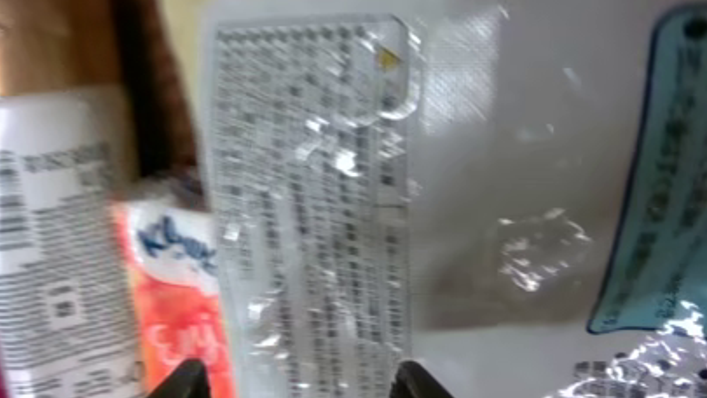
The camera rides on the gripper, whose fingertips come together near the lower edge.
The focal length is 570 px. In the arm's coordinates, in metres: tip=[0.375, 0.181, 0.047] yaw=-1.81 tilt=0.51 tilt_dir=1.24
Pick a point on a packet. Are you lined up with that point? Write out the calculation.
Packet: at (521, 65)
Spot straight below the gripper: (371, 296)
Error right in the picture ≈ 0.022 m
Error up in the picture ≈ 0.050 m
Picture right, in the arm's axes = (cos(yaw), sin(yaw)) = (cos(-1.81), sin(-1.81)) = (-0.237, -0.972)
Picture up, in the arm's axes = (-sin(yaw), cos(yaw)) = (0.972, -0.237)
Move = error right × picture right + error up × picture up = 0.022 × (-0.237, -0.972) + 0.050 × (0.972, -0.237) = (0.043, -0.033) m
Goal = tip + move = (0.375, 0.181) + (0.043, -0.033) = (0.418, 0.148) m
Length of the move = √(0.043² + (-0.033)²) = 0.054 m
Lined up (within 0.02 m)? 0.054 ≥ 0.02, so no
